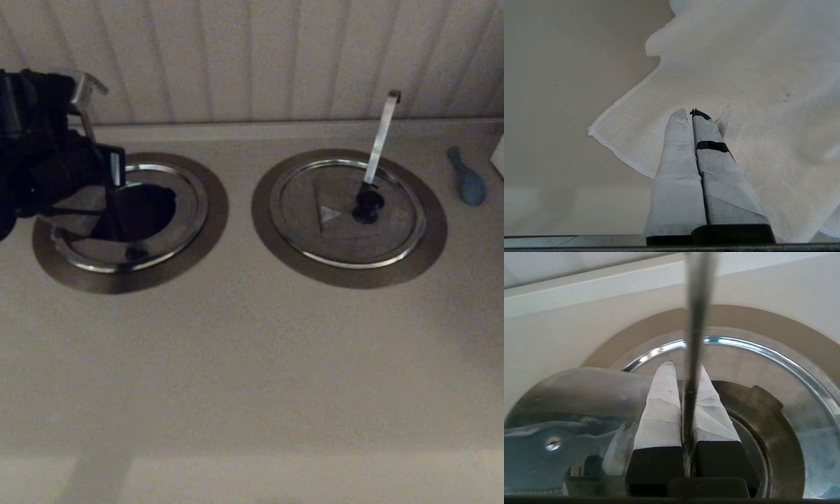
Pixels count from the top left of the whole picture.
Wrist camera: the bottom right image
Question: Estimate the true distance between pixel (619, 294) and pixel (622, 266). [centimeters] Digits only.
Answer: 3

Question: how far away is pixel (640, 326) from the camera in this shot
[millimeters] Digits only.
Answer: 249

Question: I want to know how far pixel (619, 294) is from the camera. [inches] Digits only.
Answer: 11

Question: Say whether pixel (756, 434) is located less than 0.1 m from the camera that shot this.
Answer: nope

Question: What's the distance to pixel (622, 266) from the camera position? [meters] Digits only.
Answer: 0.26

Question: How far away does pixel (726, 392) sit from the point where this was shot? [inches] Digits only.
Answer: 9

